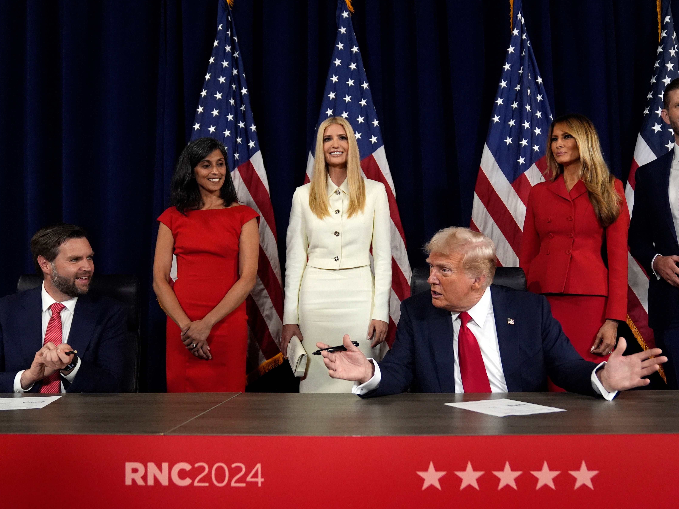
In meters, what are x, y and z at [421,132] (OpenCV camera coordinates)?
(0.50, -0.74, 3.96)

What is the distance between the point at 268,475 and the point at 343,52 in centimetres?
310

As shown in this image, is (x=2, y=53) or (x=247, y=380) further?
(x=2, y=53)

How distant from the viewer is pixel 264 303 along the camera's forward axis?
12.1 feet

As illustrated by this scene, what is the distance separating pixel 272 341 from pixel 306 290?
714 millimetres

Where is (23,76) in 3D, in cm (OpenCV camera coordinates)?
(-204, -115, 432)

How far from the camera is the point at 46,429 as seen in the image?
132 centimetres

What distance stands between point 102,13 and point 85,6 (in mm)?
105

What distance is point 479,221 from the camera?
143 inches

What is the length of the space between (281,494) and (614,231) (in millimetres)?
2135

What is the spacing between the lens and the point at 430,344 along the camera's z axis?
2.04m

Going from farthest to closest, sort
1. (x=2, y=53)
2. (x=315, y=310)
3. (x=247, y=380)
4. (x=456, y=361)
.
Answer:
(x=2, y=53)
(x=247, y=380)
(x=315, y=310)
(x=456, y=361)

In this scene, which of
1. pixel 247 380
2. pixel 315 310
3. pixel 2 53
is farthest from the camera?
pixel 2 53

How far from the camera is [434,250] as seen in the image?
211 cm

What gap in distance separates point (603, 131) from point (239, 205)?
2.20 meters

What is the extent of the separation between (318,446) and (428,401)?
0.54 metres

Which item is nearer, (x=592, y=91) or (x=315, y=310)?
(x=315, y=310)

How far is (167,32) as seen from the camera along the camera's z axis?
4.07 metres

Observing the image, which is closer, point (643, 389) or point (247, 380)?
point (643, 389)

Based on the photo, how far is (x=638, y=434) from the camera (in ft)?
3.78

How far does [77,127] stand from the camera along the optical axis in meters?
4.18

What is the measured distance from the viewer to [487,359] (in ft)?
6.69

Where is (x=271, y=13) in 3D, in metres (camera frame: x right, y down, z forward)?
(-0.42, -1.49, 4.07)
